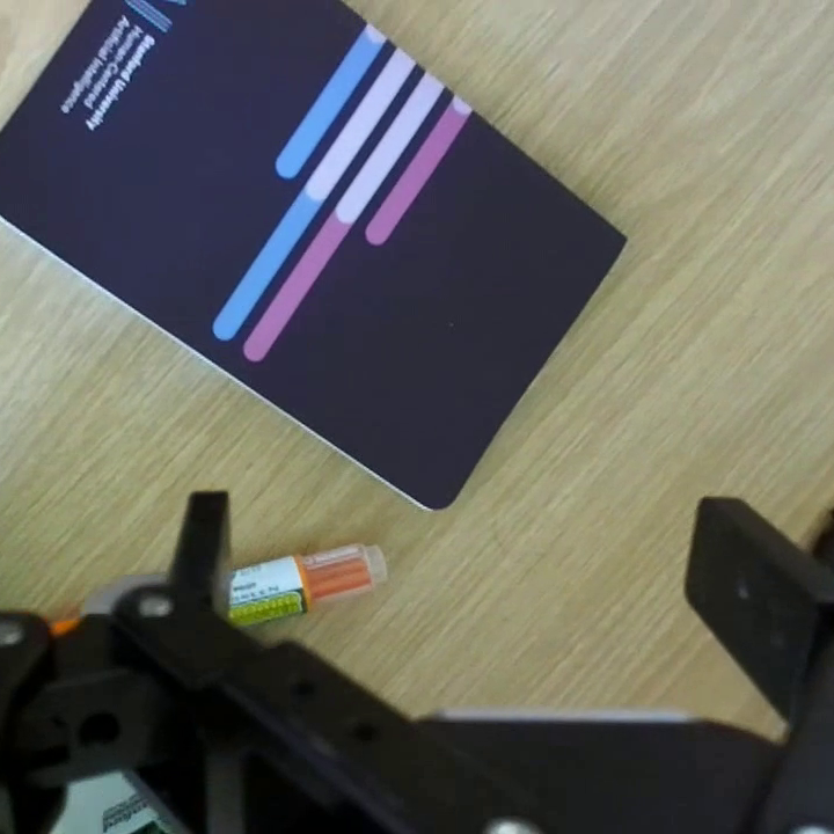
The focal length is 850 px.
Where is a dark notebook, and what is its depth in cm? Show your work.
Position in the image: (238, 160)
Edge pixels: (201, 354), (405, 55)
Size in pixels = sqrt((405 - 201)^2 + (354 - 55)^2) = 362 px
True size: about 13.2 cm
Distance from the camera = focal length * true size / size in pixels = 850 * 13.2 / 362 = 31.0 cm
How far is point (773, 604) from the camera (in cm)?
13.2
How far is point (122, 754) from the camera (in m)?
0.12
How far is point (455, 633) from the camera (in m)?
0.35
